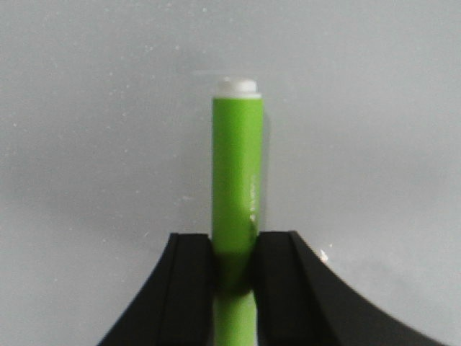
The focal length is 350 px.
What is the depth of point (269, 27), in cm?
11.2
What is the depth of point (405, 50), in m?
0.112
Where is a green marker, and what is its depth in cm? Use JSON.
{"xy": [238, 102], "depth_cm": 9.4}
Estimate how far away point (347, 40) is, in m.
0.112
